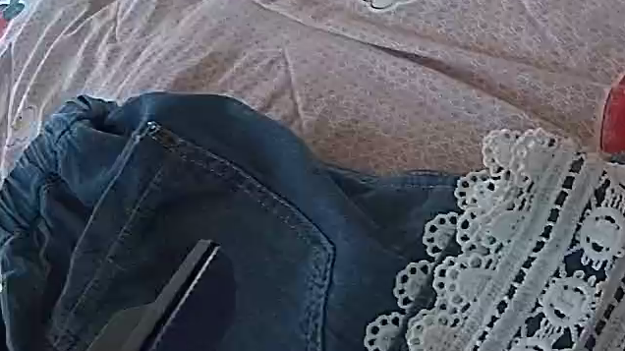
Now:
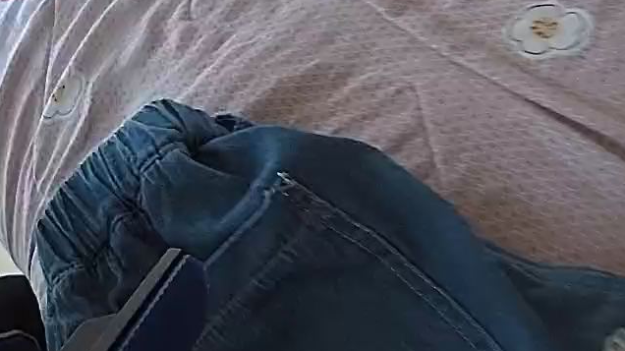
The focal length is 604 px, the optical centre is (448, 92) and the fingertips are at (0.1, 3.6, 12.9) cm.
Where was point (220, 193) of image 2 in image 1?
[111, 150]
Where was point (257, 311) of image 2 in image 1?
[143, 238]
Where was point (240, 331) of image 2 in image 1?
[130, 258]
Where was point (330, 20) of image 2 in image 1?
[220, 17]
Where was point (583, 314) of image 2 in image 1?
[410, 208]
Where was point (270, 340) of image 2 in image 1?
[155, 263]
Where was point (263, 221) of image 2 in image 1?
[134, 159]
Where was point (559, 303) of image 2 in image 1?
[389, 202]
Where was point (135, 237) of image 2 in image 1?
[56, 200]
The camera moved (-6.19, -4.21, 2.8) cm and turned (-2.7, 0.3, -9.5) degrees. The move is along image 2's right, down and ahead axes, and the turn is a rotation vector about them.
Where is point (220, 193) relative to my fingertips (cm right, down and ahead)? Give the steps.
In image 1: (111, 150)
Lens distortion: noticeable, but triangulation still works here
Without the rotation = (111, 150) rotated by (2.7, -0.3, 9.5) degrees = (105, 65)
Disparity in y = 65 - 193 = -128 px
Pixels from centre = 65 - 92 = -27 px
Depth = (focal length * move down - pixels from centre * move ahead) / disparity = (604 * (-4.21) - (-27) * 2.8) / (-128) = (-2542.84 - (-75.6)) / (-128) = -2467.24 / (-128) = 19.3 cm
Right of the camera: about -7.7 cm
Down from the camera: about 3.4 cm
From the fingertips = (right, down, depth) - fingertips = (-7.7, 3.4, 19.3) - (0.1, 3.6, 12.9) = (-7.8, -0.2, 6.4) cm
Between the fingers? no
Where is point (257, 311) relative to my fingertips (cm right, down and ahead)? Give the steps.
In image 1: (143, 238)
Lens distortion: noticeable, but triangulation still works here
Without the rotation = (143, 238) rotated by (2.7, -0.3, 9.5) degrees = (124, 157)
Disparity in y = 157 - 311 = -154 px
Pixels from centre = 157 - 92 = 65 px
Depth = (focal length * move down - pixels from centre * move ahead) / disparity = (604 * (-4.21) - 65 * 2.8) / (-154) = (-2542.84 - 182) / (-154) = -2724.84 / (-154) = 17.7 cm
Right of the camera: about -6.1 cm
Down from the camera: about 7.0 cm
From the fingertips = (right, down, depth) - fingertips = (-6.1, 7.0, 17.7) - (0.1, 3.6, 12.9) = (-6.2, 3.4, 4.8) cm
Between the fingers? no
